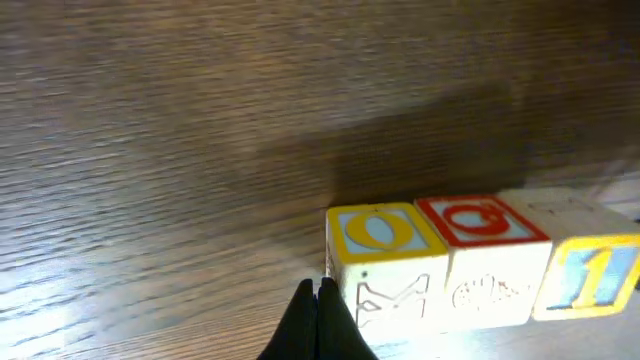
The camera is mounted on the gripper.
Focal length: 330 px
The point at [349, 250] is how far from the camera?
=> About 9.0 cm.
The point at [558, 103] is how far from the camera?
=> About 11.8 cm.
The point at [484, 221] is how far from the camera?
=> About 10.3 cm.
The point at [47, 293] is how far from the camera?
=> About 9.8 cm.
The point at [586, 300] is how far from the camera?
=> About 10.6 cm.
The point at [262, 83] is how far from the camera?
=> About 9.0 cm.
Find the depth of the point at [466, 318].
=> About 10.0 cm.
